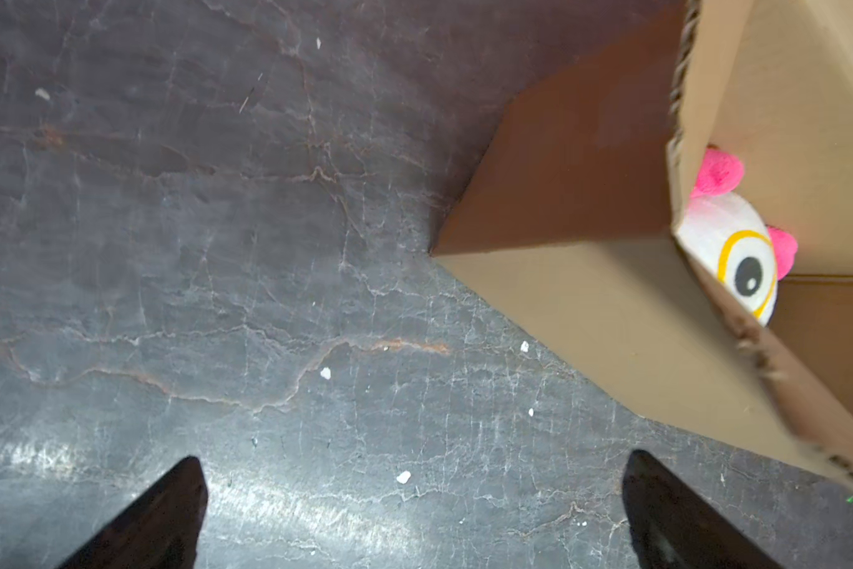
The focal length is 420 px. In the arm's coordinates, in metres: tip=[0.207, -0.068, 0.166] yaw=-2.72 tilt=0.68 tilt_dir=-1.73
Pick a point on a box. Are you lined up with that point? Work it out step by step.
Box: pixel (598, 306)
Going straight down, the gripper lands at: (294, 358)
Error right in the picture ≈ 0.120 m
Error up in the picture ≈ 0.028 m
Picture right, in the arm's axes = (cos(yaw), sin(yaw)) = (cos(-2.72), sin(-2.72)) = (-0.912, -0.409)
Picture up, in the arm's axes = (-sin(yaw), cos(yaw)) = (0.409, -0.912)
Move = error right × picture right + error up × picture up = 0.120 × (-0.912, -0.409) + 0.028 × (0.409, -0.912) = (-0.098, -0.075) m
Target = tip + move = (0.207, -0.068) + (-0.098, -0.075) = (0.109, -0.143) m
Distance to move = √((-0.098)² + (-0.075)²) = 0.123 m
Lined up (within 0.02 m)? 0.123 ≥ 0.02, so no
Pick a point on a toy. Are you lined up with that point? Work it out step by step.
Toy: pixel (741, 254)
Going straight down, the gripper lands at: (294, 358)
Error right in the picture ≈ 0.237 m
Error up in the picture ≈ 0.054 m
Picture right, in the arm's axes = (cos(yaw), sin(yaw)) = (cos(-2.72), sin(-2.72)) = (-0.912, -0.409)
Picture up, in the arm's axes = (-sin(yaw), cos(yaw)) = (0.409, -0.912)
Move = error right × picture right + error up × picture up = 0.237 × (-0.912, -0.409) + 0.054 × (0.409, -0.912) = (-0.194, -0.146) m
Target = tip + move = (0.207, -0.068) + (-0.194, -0.146) = (0.013, -0.214) m
Distance to move = √((-0.194)² + (-0.146)²) = 0.243 m
Lined up (within 0.02 m)? 0.243 ≥ 0.02, so no
